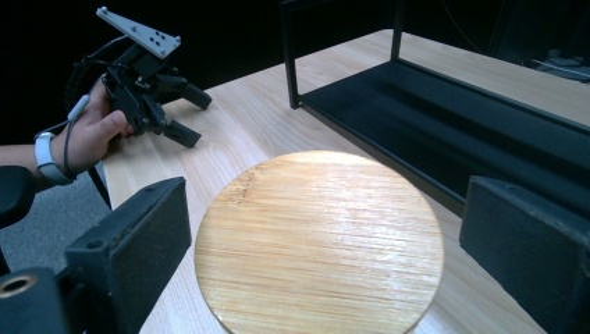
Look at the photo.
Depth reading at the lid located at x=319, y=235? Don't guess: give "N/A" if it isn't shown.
Around 3.3 in.
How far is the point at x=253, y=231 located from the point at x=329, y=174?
Around 1.2 in.
